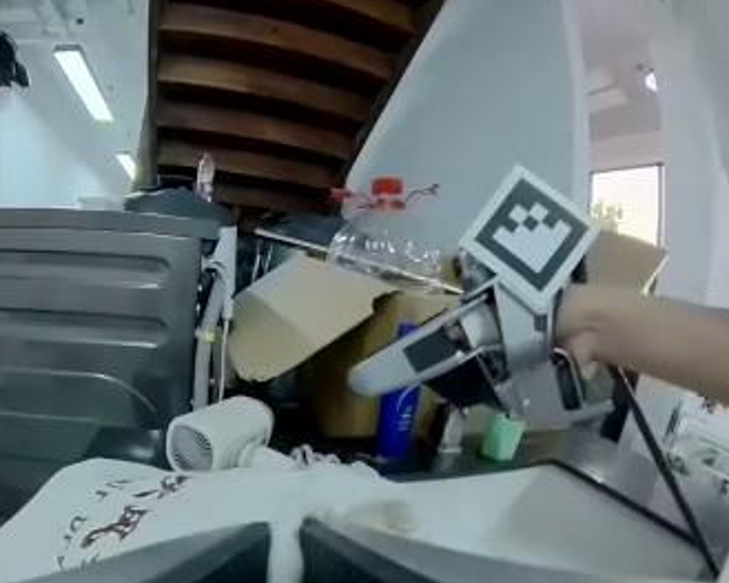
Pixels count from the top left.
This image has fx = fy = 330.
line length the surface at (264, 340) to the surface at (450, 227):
1.12 m
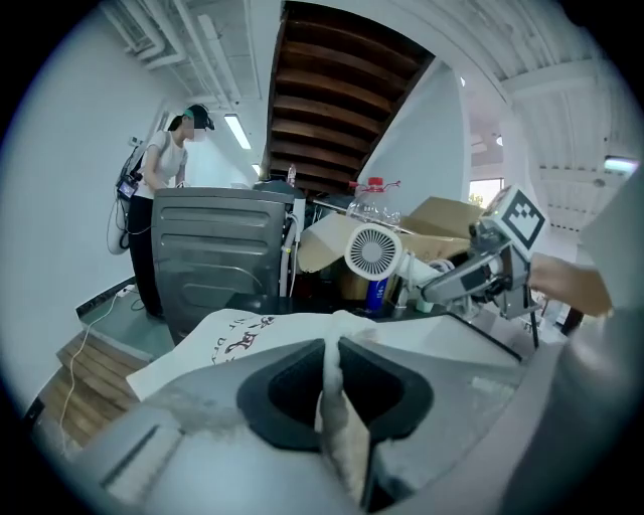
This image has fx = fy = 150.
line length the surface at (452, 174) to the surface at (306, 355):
1.25 m
